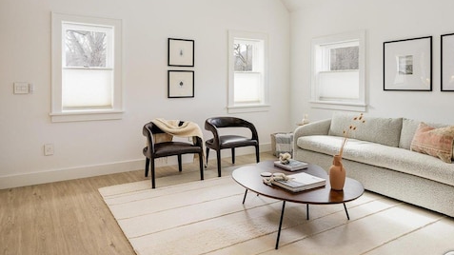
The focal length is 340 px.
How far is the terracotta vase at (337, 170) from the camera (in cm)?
268.4
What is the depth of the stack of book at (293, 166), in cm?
322.7
